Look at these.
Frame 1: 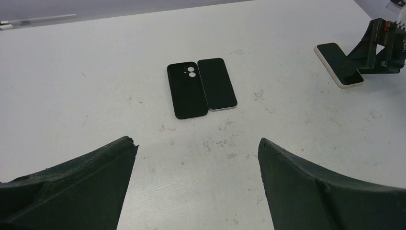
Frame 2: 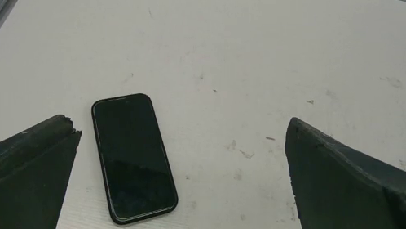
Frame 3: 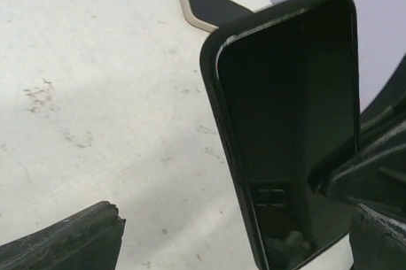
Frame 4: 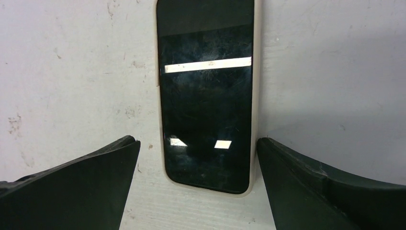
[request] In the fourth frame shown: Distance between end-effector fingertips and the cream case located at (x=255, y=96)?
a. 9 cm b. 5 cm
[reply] b
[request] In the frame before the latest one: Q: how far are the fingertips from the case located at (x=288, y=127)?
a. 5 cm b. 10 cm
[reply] a
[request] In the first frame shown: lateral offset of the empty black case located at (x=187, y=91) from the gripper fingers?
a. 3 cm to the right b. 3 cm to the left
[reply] b
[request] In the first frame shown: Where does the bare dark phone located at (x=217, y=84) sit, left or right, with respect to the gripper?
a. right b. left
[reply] a
